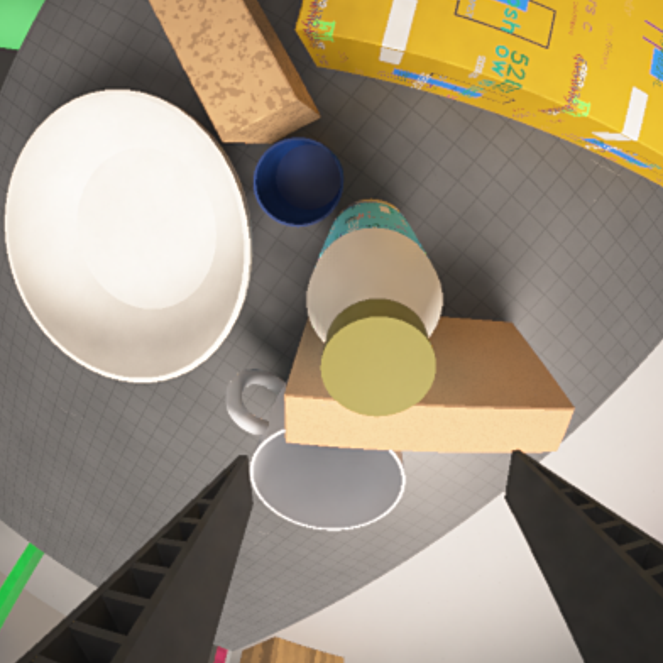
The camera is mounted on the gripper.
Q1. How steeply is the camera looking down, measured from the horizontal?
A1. Roughly 65 degrees

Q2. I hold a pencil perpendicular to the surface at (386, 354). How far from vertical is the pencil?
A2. Roughly 0 degrees

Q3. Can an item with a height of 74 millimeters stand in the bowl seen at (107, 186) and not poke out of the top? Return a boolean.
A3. False

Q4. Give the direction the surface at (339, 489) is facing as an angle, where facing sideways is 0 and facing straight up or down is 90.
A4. Roughly 2 degrees

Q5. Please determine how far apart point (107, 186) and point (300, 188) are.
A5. Roughly 132 millimeters

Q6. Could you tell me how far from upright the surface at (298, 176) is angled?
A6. Roughly 90 degrees

